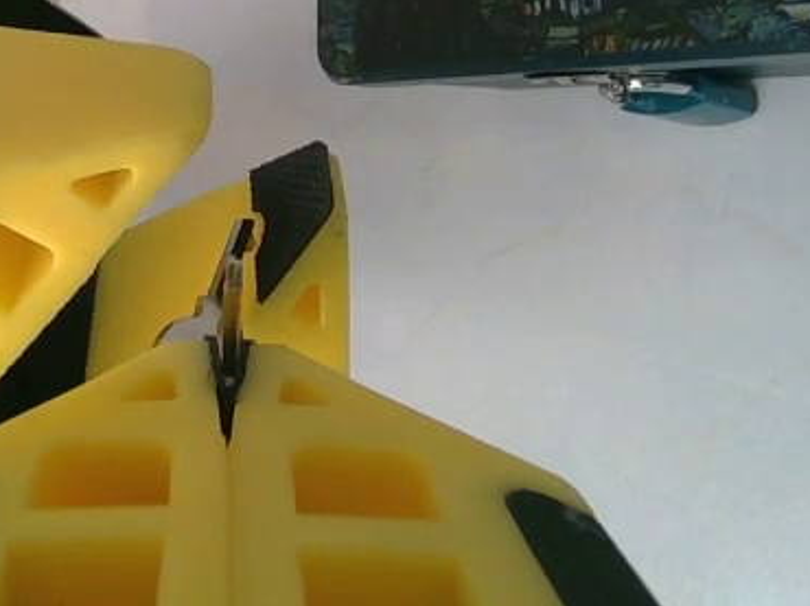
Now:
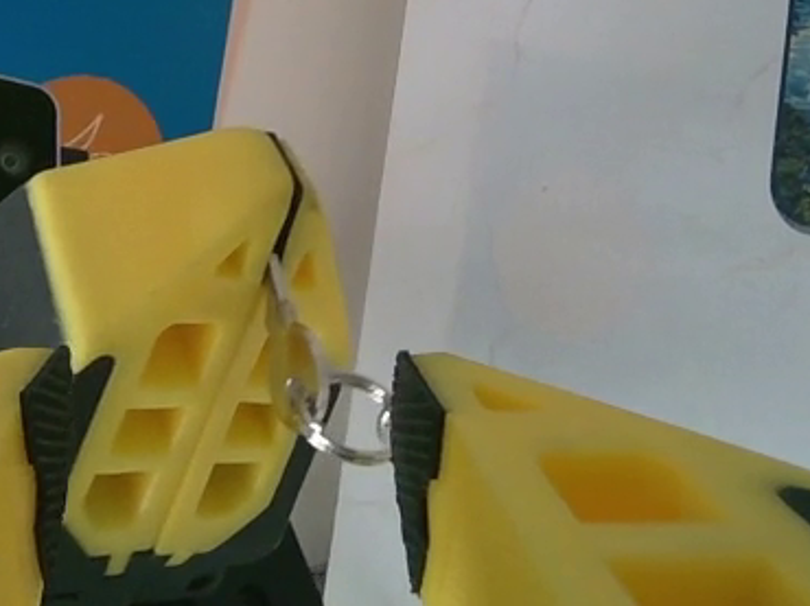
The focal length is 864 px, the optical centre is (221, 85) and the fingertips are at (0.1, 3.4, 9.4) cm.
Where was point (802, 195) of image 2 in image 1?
[337, 53]
